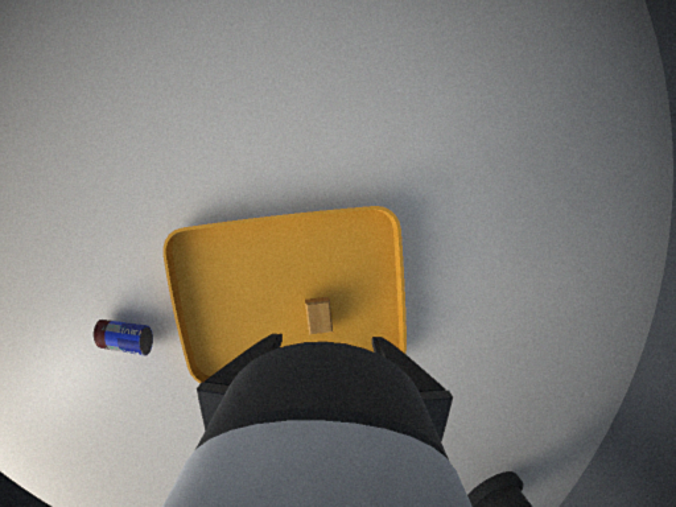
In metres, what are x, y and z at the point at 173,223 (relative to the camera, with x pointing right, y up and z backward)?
(-0.129, 0.023, -0.219)

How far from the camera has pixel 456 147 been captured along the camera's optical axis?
0.234 m

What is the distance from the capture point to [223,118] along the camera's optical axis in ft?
0.699

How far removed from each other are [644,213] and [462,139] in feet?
1.050

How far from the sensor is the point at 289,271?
23.1 centimetres

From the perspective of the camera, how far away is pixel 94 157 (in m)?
0.203

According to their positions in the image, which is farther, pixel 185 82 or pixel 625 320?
pixel 625 320

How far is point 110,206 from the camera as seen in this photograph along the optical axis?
8.29 inches

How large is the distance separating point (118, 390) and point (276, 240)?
8.82 inches

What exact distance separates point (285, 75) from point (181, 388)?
0.281 m

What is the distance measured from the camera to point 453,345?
25.7cm

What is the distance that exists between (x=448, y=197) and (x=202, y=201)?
19.5cm

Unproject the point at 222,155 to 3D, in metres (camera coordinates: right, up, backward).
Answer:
(-0.088, 0.075, -0.217)

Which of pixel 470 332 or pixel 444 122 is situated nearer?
pixel 444 122

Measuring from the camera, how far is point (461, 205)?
0.791 ft

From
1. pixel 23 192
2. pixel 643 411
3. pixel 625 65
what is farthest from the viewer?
pixel 643 411

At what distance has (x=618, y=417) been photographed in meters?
0.312

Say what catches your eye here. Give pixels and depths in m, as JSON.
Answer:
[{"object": "battery", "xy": [123, 337], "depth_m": 0.202}, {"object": "tray", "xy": [279, 275], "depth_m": 0.230}, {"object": "block", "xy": [318, 314], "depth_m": 0.224}]
